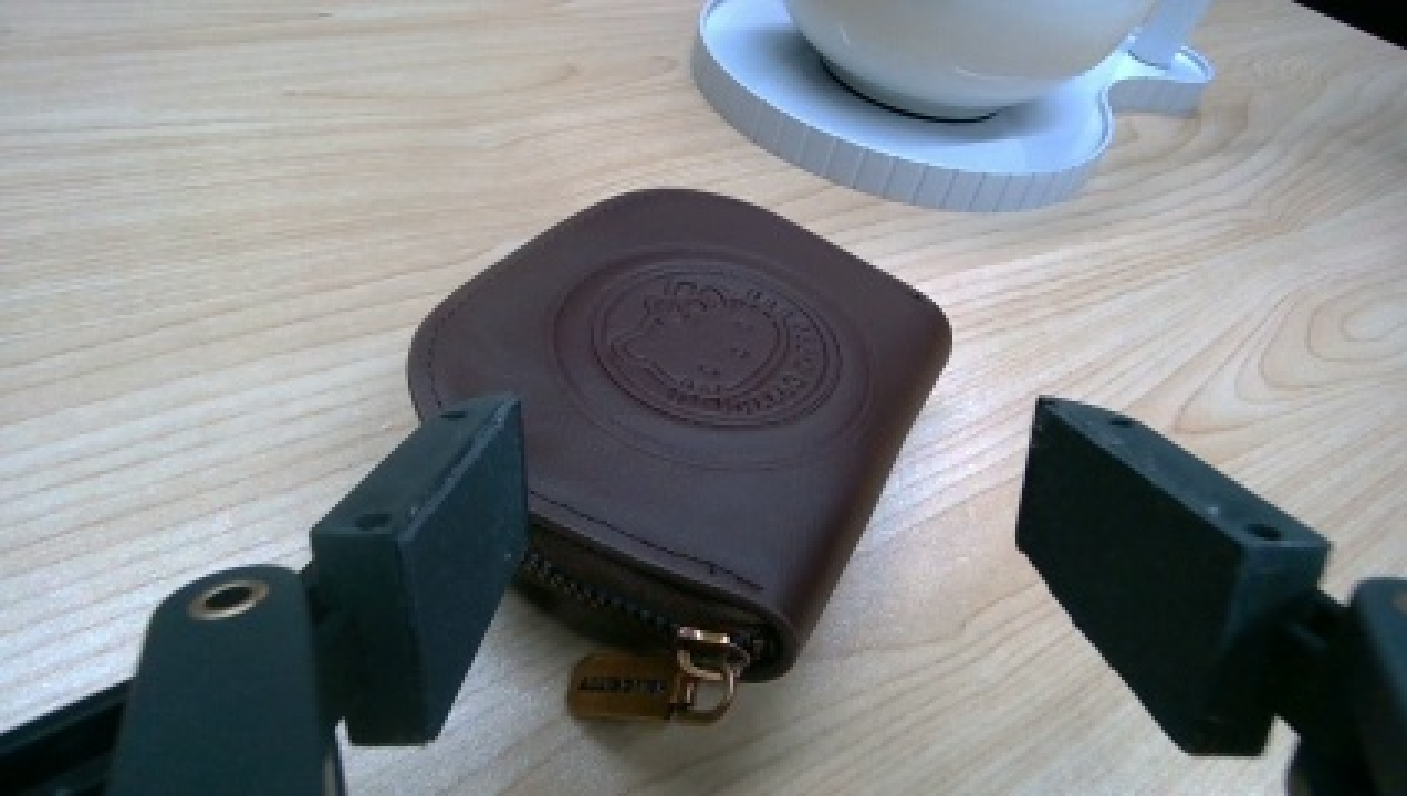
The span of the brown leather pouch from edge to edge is 3.4 inches.
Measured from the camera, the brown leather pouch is 5.4 inches away.
